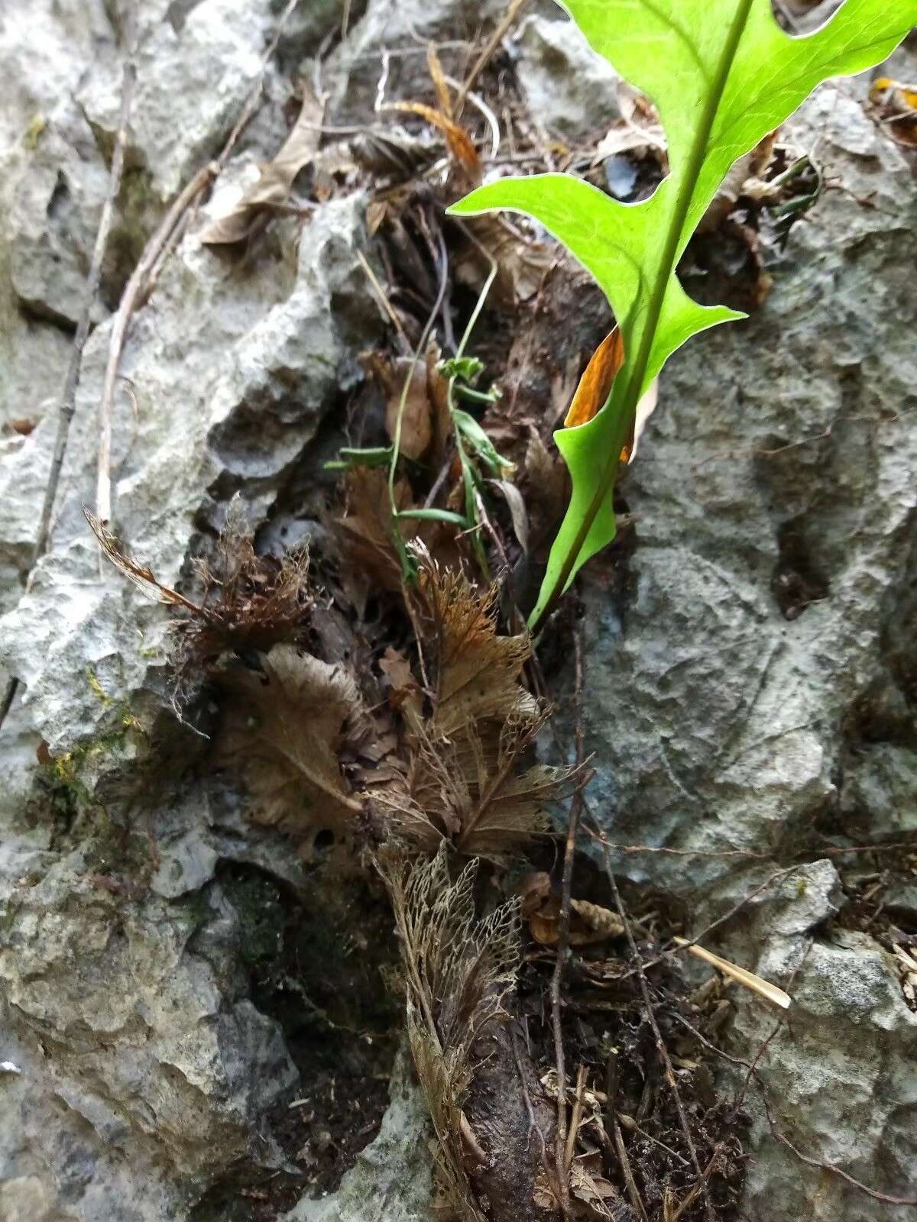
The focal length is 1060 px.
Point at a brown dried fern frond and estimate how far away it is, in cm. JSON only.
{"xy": [472, 732], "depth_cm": 31.5}
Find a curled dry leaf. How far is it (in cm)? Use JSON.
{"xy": [225, 596], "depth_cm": 32.7}
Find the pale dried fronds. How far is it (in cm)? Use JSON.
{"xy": [291, 741], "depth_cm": 33.4}
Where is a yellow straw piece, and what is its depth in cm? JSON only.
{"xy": [739, 974], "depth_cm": 30.9}
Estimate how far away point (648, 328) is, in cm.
29.8
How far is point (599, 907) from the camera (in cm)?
32.4
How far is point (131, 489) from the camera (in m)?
0.371
